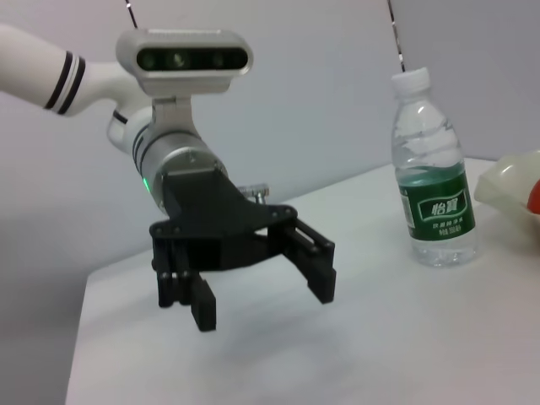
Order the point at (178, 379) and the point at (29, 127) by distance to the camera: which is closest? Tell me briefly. The point at (178, 379) is closest.
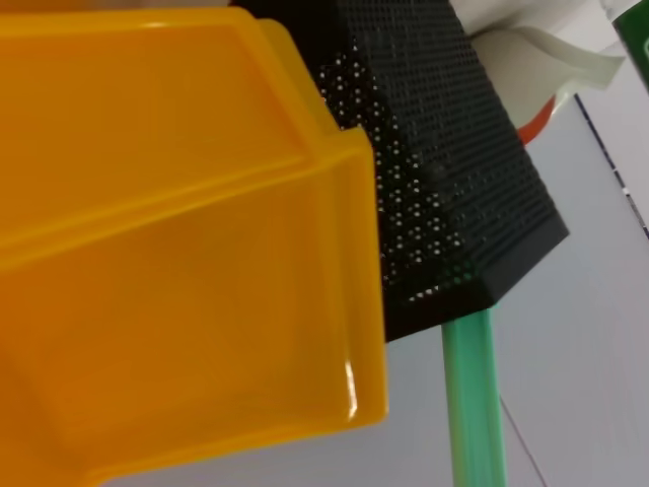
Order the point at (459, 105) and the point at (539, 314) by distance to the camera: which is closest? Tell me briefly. The point at (459, 105) is closest.
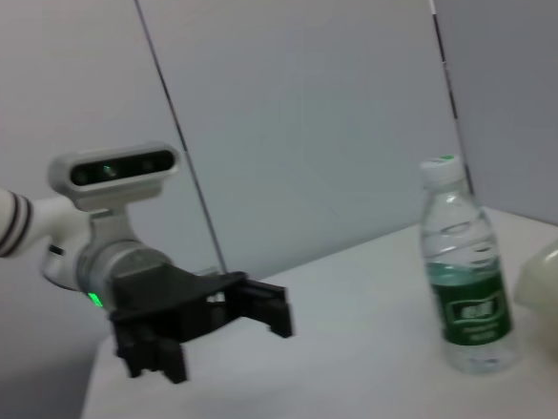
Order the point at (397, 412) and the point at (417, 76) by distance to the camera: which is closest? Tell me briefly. The point at (397, 412) is closest.
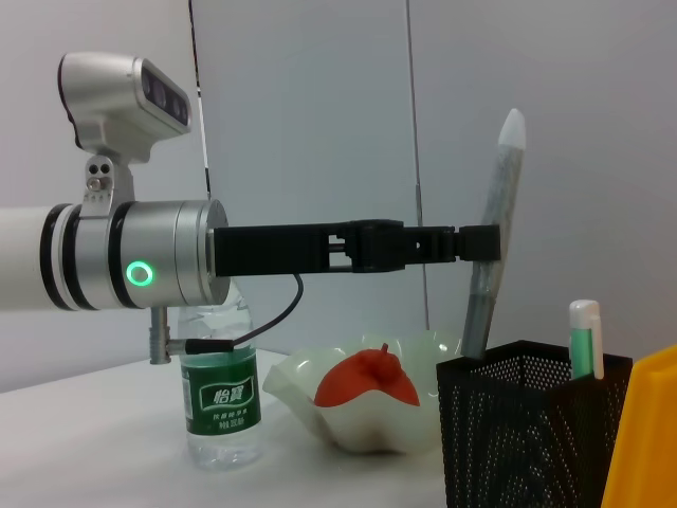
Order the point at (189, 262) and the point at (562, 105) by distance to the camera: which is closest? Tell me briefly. The point at (189, 262) is closest.
